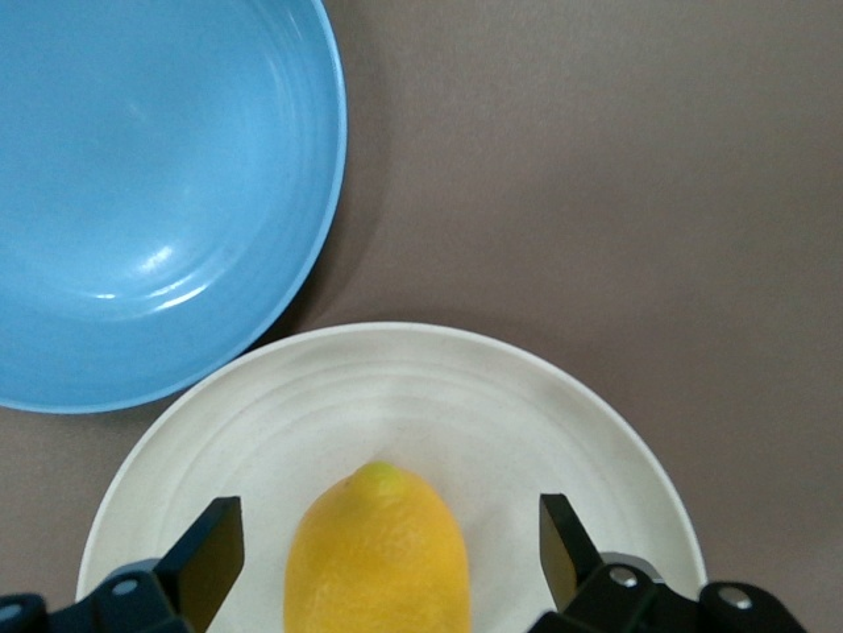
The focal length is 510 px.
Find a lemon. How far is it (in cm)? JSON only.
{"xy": [378, 559], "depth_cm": 14.5}
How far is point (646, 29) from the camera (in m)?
0.197
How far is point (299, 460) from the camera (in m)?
0.194
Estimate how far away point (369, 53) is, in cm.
19.8
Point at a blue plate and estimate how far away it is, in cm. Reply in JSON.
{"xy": [174, 131], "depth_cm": 19.0}
